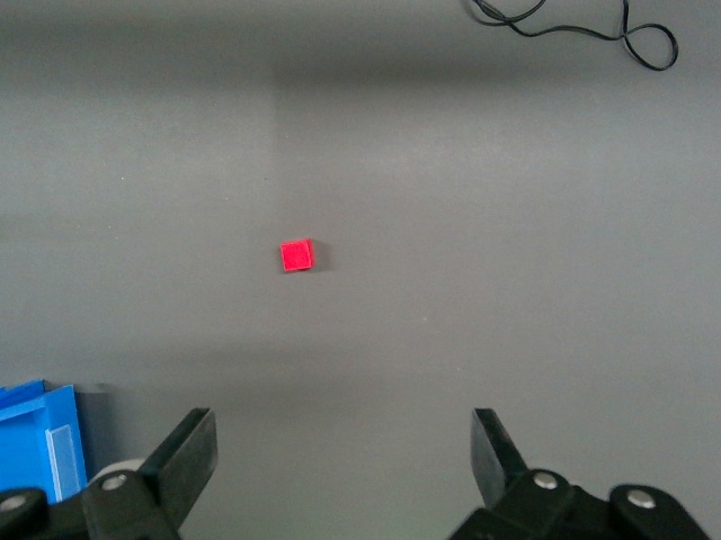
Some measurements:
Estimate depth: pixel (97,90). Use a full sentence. Pixel (97,90) is at a depth of 0.573 meters.
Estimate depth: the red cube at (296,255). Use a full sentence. The red cube at (296,255) is at a depth of 0.563 meters.
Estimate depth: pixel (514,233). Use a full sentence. Pixel (514,233) is at a depth of 0.585 meters.
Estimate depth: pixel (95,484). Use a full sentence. Pixel (95,484) is at a depth of 0.107 meters.
